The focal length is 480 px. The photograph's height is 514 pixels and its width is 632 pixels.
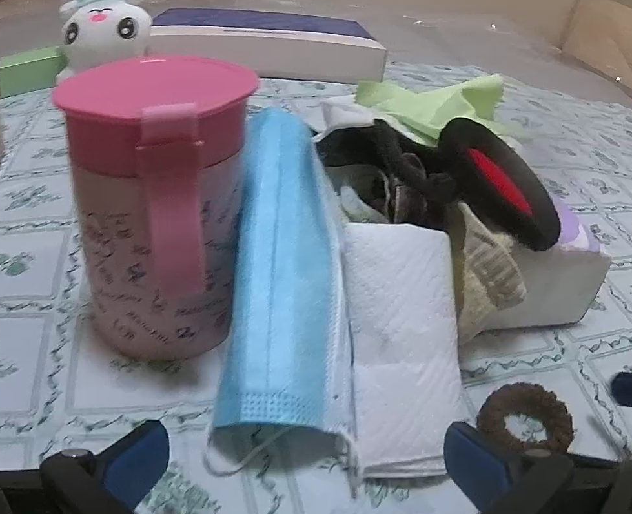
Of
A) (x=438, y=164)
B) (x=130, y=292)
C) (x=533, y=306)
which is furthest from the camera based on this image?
(x=533, y=306)

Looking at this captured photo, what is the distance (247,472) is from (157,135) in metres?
0.143

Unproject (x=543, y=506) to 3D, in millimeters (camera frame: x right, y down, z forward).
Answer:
(39, 41, 67)

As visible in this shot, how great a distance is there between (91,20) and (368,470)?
589 mm

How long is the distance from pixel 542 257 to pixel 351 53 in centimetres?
47.8

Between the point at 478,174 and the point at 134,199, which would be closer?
the point at 134,199

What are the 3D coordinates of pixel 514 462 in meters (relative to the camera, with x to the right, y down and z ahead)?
(0.044, 0.044, 0.091)

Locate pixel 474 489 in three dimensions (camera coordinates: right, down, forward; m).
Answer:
(0.040, 0.057, 0.105)

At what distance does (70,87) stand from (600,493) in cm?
23.3

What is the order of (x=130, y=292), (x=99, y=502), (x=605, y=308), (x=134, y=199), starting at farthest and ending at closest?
(x=605, y=308), (x=130, y=292), (x=134, y=199), (x=99, y=502)

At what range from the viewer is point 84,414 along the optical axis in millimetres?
202

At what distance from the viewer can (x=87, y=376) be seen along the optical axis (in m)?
0.220

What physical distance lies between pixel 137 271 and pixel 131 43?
1.515 ft

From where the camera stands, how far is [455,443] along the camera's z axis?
0.118 metres

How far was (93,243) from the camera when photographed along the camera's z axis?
0.205m

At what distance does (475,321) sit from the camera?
0.220 metres

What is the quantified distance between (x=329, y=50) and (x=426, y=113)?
1.134ft

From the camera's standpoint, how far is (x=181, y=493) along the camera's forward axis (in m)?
0.179

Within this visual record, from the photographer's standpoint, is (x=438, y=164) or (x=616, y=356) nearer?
(x=438, y=164)

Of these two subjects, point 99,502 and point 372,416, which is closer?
point 99,502

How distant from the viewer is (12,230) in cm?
30.4

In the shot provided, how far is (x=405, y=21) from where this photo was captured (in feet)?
4.024

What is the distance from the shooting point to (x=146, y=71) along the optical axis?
0.206 m
